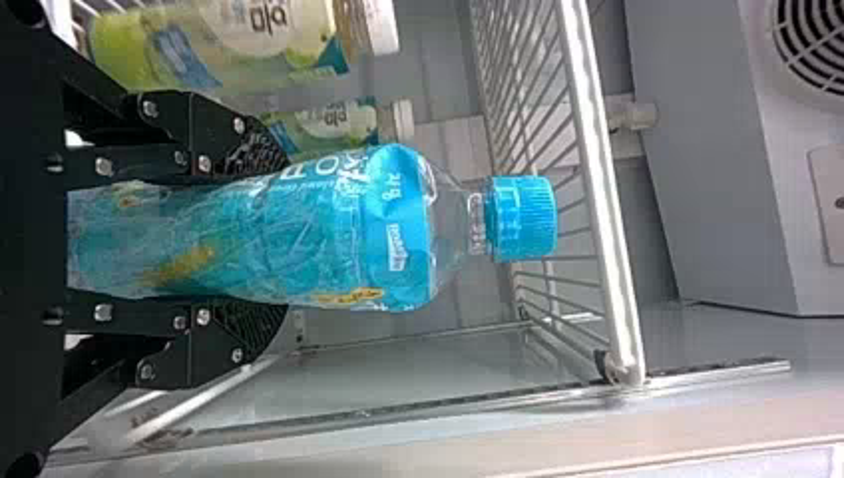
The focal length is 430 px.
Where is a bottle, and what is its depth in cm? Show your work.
Pixel: (347, 234)
Opposite edges: (312, 162), (312, 305)
Span in pixels = 305 - 162 = 143 px
Real span ≈ 4.8 cm
Depth = focal length × real span / span in pixels = 430 × 4.8 / 143 = 14.4 cm
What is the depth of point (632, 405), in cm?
22.7
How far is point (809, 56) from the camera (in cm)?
33.9
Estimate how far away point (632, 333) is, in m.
0.223
